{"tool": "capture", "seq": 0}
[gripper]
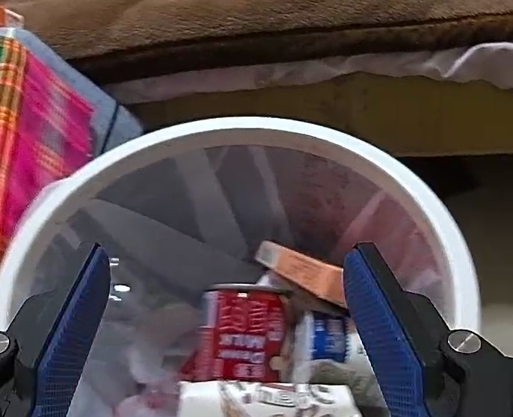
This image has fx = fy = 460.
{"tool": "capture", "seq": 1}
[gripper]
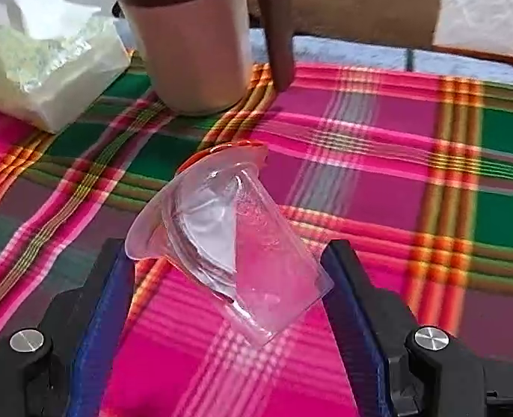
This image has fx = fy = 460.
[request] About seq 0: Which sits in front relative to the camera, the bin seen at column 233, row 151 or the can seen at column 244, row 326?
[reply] can
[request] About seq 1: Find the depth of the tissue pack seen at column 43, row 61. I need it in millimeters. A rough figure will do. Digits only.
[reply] 295
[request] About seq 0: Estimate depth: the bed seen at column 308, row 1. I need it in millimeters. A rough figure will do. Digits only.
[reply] 504
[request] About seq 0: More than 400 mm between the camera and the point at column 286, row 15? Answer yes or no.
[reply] Yes.
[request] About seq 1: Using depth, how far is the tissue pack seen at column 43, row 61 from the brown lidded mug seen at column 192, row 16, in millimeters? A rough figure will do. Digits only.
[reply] 127
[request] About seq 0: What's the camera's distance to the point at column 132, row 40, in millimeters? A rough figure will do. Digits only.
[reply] 514
